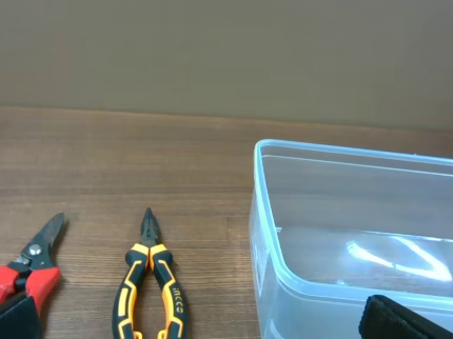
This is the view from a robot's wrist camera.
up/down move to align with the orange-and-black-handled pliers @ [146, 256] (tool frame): 11.5 centimetres down.
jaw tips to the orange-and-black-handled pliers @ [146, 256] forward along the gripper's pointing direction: 17.7 centimetres.
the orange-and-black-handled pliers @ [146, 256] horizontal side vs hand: Left.
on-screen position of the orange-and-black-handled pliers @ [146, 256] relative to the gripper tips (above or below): Above.
